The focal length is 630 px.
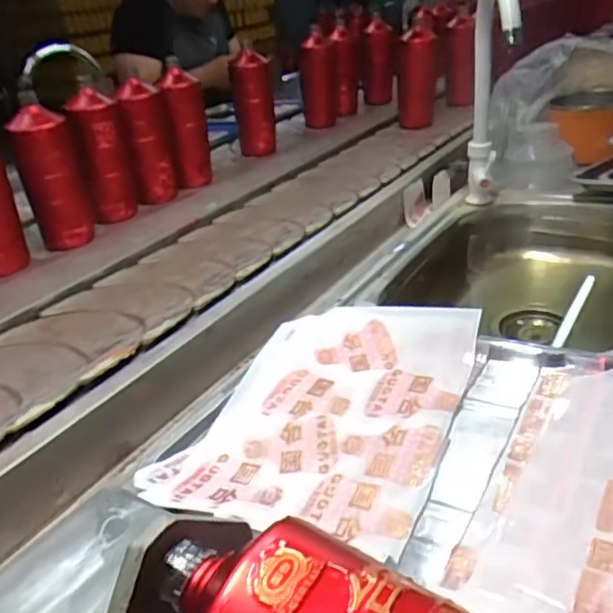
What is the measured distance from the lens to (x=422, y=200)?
1.02 m

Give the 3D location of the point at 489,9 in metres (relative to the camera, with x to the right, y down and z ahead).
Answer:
(0.228, -0.371, 0.781)

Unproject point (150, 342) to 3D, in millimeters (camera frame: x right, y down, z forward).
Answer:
(-156, 36, 627)

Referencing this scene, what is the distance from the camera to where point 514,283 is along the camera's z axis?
0.81 metres

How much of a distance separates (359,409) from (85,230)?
0.58m

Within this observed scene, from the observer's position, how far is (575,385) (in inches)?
20.14

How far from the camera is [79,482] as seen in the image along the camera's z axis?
0.53m

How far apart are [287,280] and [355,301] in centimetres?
8.2

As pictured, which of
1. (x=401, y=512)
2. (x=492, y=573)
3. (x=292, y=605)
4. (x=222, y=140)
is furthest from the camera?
(x=222, y=140)

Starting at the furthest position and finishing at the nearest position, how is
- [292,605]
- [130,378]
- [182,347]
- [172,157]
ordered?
[172,157] > [182,347] > [130,378] > [292,605]

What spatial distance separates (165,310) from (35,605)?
386 mm

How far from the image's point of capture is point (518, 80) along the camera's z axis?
111.7 cm

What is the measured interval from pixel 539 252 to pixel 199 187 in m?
0.58

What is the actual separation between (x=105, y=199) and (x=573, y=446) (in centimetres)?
76.6

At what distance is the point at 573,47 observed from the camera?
1.13 metres

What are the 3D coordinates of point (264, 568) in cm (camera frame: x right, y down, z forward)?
(-1.5, 9.2, 22.0)

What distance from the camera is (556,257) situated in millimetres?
849

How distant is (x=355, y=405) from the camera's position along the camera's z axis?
53.3 centimetres

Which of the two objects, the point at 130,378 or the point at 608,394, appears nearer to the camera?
the point at 608,394

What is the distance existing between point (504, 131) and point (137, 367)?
29.39 inches

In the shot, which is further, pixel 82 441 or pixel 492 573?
pixel 82 441

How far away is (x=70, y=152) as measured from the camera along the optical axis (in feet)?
2.89

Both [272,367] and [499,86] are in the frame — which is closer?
[272,367]
